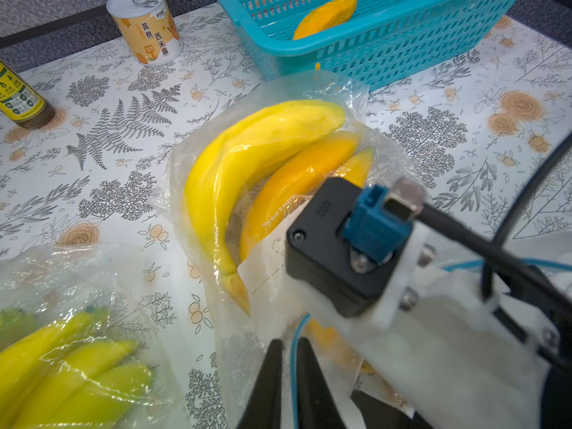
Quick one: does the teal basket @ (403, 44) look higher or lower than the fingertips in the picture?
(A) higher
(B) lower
A
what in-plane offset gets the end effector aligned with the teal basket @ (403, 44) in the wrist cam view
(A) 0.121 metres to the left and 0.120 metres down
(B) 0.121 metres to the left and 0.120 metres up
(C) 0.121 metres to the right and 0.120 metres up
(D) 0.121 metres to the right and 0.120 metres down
C
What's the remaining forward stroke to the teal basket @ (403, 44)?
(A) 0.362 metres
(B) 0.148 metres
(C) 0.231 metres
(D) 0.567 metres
C
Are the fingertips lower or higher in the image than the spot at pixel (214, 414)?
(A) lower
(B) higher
B
